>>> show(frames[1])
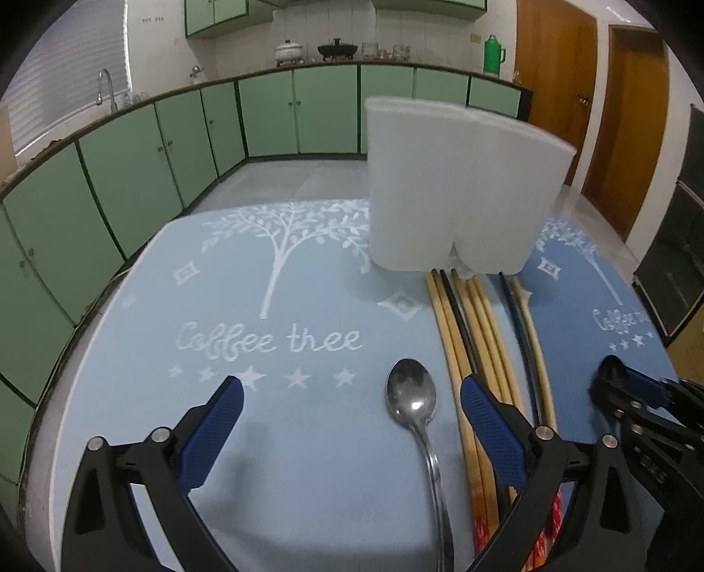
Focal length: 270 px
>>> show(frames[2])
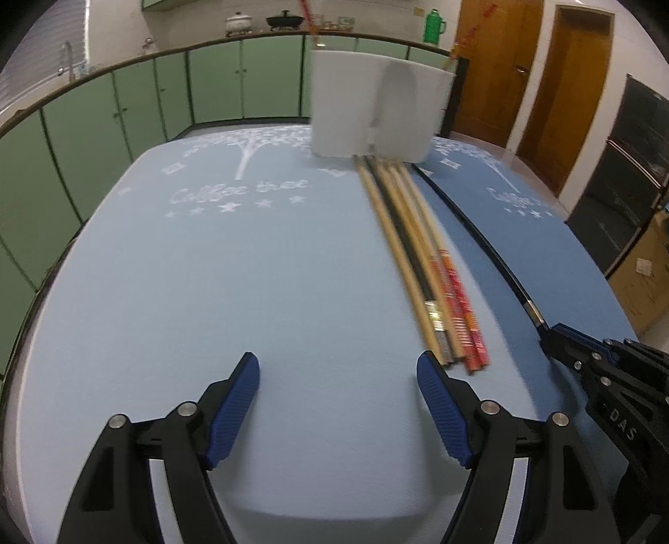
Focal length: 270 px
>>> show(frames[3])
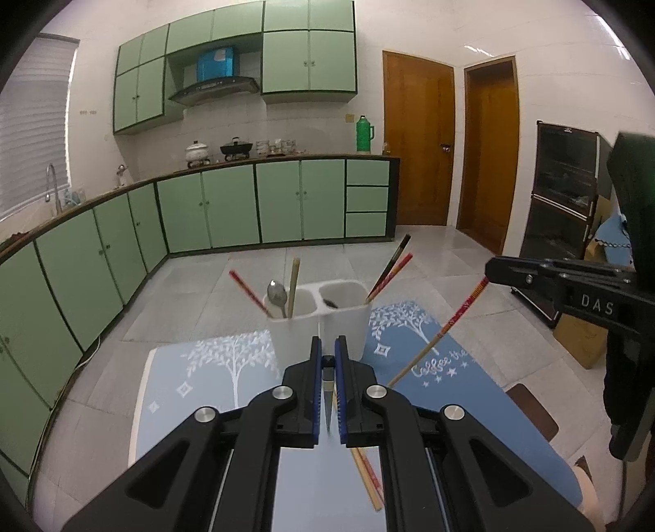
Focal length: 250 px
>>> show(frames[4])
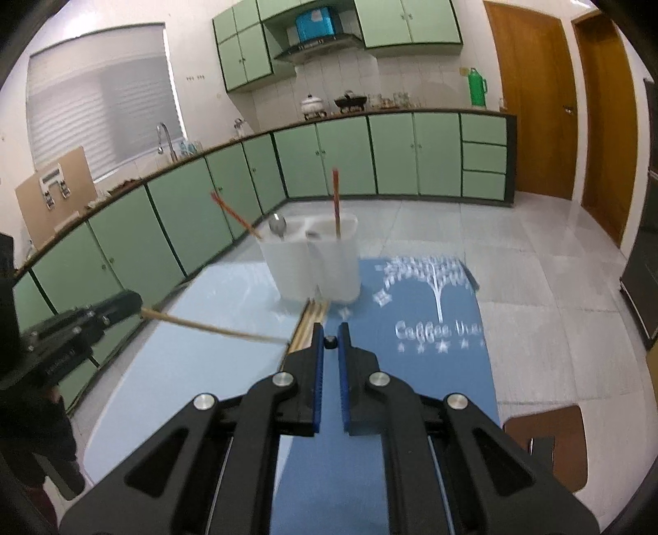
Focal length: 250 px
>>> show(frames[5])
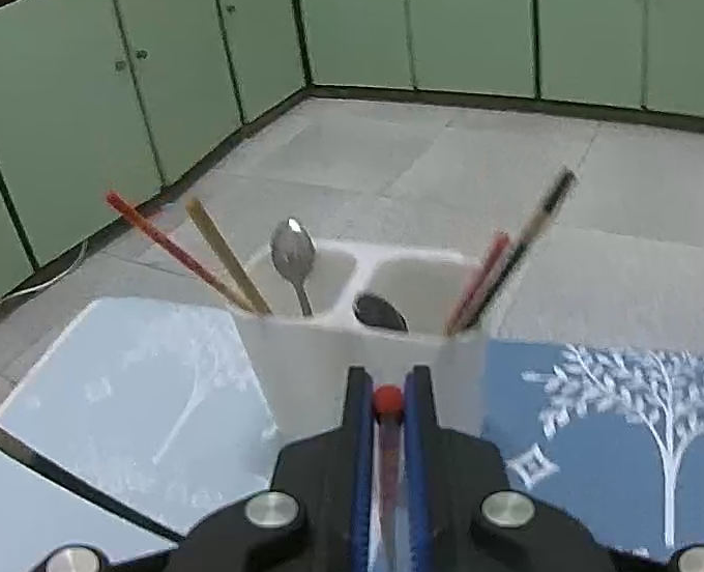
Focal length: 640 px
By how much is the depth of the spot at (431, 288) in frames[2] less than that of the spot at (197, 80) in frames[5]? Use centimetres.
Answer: 175.3
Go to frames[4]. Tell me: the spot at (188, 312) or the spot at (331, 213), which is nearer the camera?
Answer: spot at (188, 312)
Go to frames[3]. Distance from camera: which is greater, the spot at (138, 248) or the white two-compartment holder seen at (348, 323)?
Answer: spot at (138, 248)
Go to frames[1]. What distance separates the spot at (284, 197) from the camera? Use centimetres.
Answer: 141.5
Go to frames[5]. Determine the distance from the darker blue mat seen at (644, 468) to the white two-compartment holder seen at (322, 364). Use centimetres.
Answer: 21.5
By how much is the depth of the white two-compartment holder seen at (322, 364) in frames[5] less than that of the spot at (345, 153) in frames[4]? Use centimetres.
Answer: 163.5
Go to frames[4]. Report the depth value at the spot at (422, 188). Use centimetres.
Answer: 192.0
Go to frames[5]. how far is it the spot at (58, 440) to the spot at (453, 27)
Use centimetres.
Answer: 196.3
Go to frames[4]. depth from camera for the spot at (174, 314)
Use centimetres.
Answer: 45.5
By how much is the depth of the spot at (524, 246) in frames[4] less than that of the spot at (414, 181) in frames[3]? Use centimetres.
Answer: 131.3
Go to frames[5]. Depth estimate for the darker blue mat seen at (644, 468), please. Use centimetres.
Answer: 36.5
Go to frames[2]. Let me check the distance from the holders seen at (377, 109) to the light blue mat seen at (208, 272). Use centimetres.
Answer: 22.7
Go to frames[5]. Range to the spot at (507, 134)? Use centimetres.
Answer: 195.7
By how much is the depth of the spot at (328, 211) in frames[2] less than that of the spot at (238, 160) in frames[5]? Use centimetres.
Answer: 189.3
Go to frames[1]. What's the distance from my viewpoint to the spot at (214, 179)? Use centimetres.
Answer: 155.3
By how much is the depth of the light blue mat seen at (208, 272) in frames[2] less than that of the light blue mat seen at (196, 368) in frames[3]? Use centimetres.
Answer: 21.6
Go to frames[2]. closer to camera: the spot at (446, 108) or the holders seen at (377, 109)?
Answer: holders seen at (377, 109)
